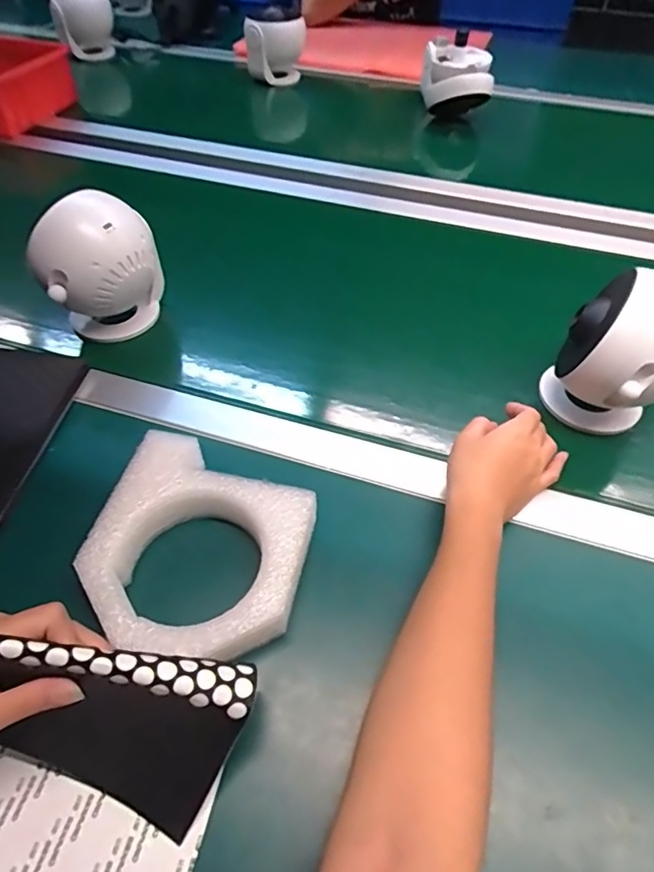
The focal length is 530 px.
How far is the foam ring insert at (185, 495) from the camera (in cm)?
38.7
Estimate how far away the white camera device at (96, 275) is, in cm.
52.5
